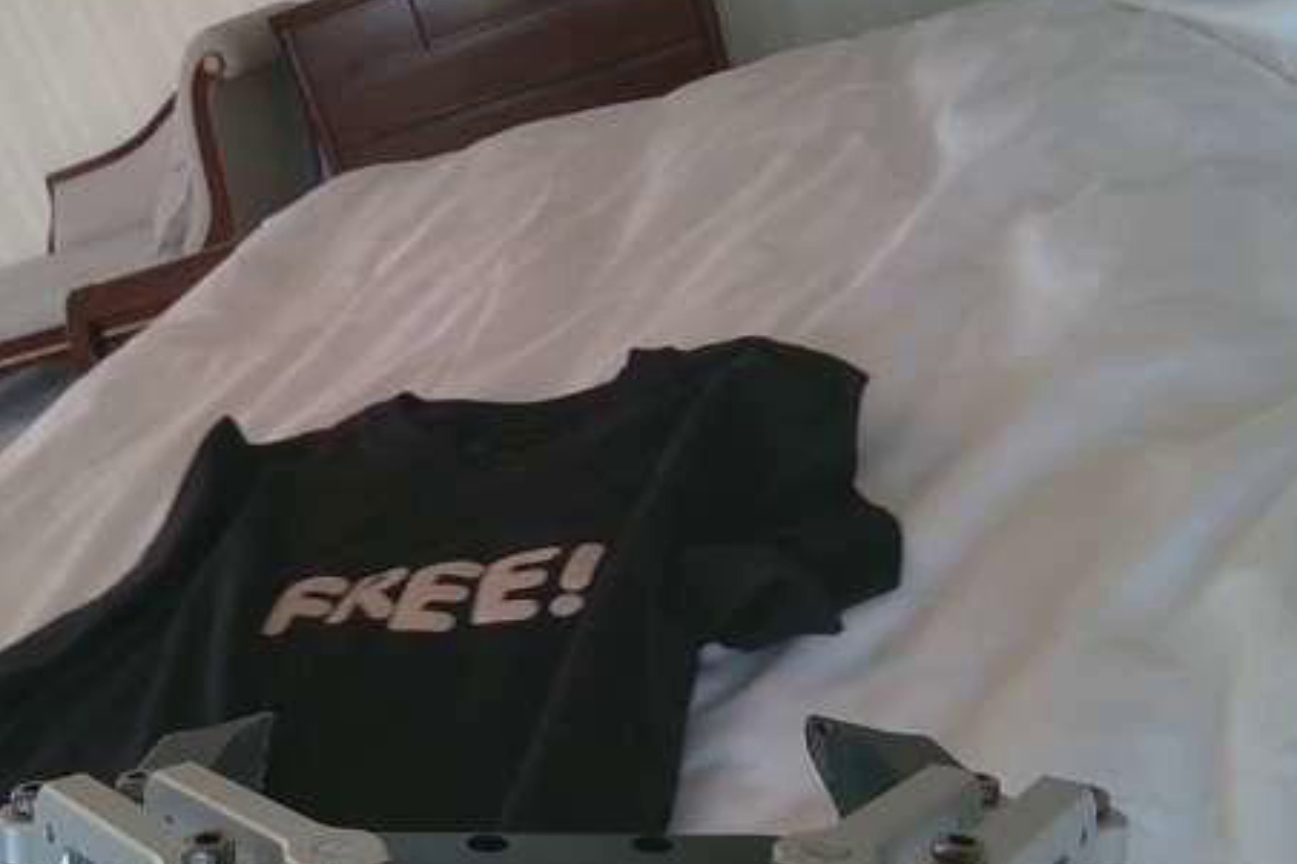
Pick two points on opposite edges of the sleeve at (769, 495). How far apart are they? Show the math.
Actual size ≈ 8.1 cm
Endpoints: (690, 495), (862, 495)
Size in pixels = 862 - 690 = 172 px
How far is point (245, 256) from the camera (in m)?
1.400
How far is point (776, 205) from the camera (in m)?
0.911
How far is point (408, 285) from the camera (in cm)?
103.8
